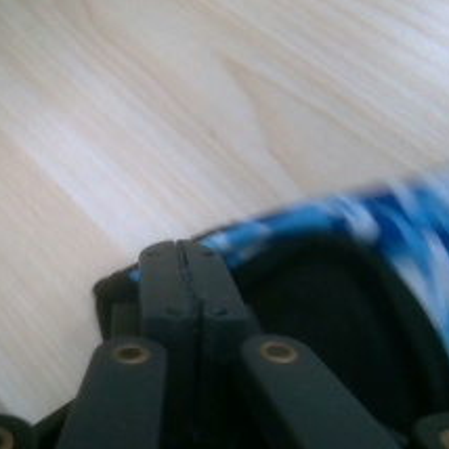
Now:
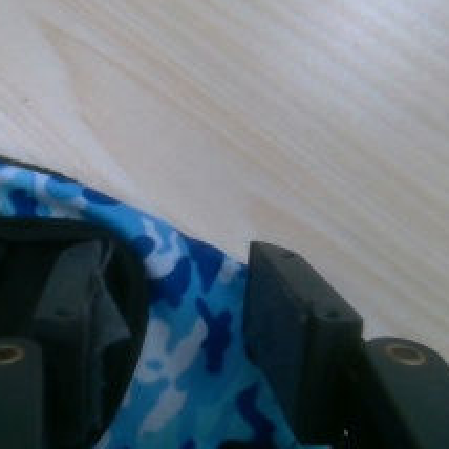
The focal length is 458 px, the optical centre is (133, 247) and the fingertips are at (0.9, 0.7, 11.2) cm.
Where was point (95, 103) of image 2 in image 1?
[283, 138]
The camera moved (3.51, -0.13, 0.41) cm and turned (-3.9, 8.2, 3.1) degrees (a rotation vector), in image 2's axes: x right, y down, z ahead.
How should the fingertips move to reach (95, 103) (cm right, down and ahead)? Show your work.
Match in image 1: (283, 138)
Lens distortion: small
Without the rotation = (283, 138) rotated by (3.9, -8.2, -3.1) degrees = (209, 103)
Parallax in x = 209 - 95 = 114 px
Pixels from centre = 209 - 133 = 76 px
Depth = (focal length * move right - pixels from centre * move ahead) / parallax = (458 * 3.51 - 76 * 0.41) / 114 = (1607.58 - 31.16) / 114 = 1576.42 / 114 = 13.8 cm
Right of the camera = (x - centre x) * depth / focal length = (95 - 133) * 13.8 / 458 = -1.1 cm
Down from the camera = (y - centre y) * depth / focal length = (103 - 247) * 13.8 / 458 = -4.3 cm
Offset = (right, down, depth) - fingertips = (-1.1, -4.3, 13.8) - (0.9, 0.7, 11.2) = (-2.0, -5.0, 2.6) cm
Between the fingers? no
